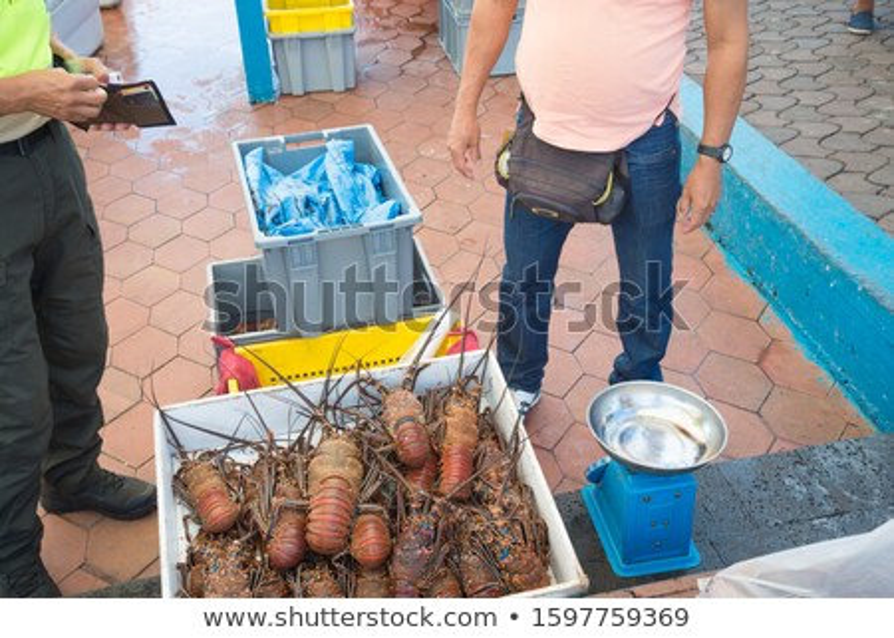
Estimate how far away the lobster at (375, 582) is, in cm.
221.1
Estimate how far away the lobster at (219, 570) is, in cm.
218.6
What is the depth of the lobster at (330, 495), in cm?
229.9
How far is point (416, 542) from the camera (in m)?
2.19
